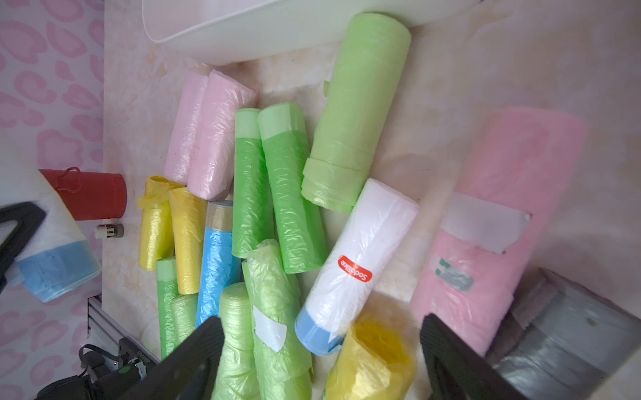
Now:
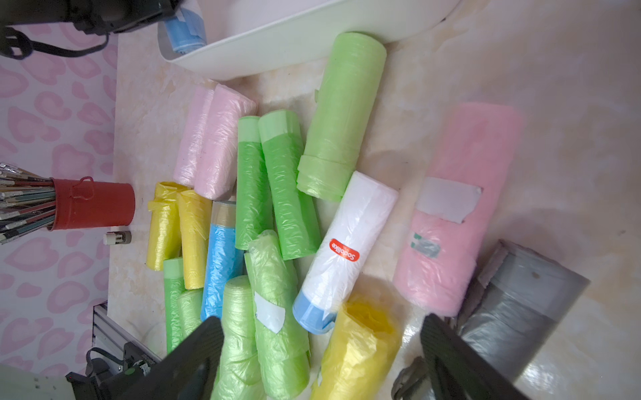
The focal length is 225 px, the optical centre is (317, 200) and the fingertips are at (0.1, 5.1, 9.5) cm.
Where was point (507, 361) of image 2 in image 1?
out of view
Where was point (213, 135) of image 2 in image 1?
[208, 128]
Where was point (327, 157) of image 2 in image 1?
[338, 162]
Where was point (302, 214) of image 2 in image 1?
[307, 223]
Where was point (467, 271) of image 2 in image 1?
[503, 307]
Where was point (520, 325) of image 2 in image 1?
[567, 377]
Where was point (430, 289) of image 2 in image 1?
[459, 327]
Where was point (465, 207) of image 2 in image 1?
[508, 236]
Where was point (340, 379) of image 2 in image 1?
out of view
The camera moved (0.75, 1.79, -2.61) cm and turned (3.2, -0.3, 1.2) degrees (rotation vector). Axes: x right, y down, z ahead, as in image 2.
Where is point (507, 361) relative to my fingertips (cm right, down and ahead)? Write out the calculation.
In image 1: out of view, so can't triangulate
Depth by eye ~ 14.2 cm
Right of the camera ~ 12.1 cm
Down from the camera ~ 9.5 cm
Offset = (right, down, depth) - fingertips = (12.1, 9.5, 14.2) - (0.1, 5.1, 9.5) = (12.0, 4.4, 4.7) cm
Between the fingers? no
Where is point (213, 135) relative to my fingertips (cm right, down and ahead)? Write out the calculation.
In image 1: (208, 128)
Lens distortion: small
With the camera's turn undone = (208, 128) rotated by (-3.2, 0.3, -1.2) degrees = (210, 144)
Shift in y = 144 - 135 = 9 px, too small to triangulate
Depth by eye ~ 28.2 cm
Right of the camera ~ -13.0 cm
Down from the camera ~ -7.7 cm
Offset = (right, down, depth) - fingertips = (-13.0, -7.7, 28.2) - (0.1, 5.1, 9.5) = (-13.1, -12.8, 18.7) cm
Between the fingers? no
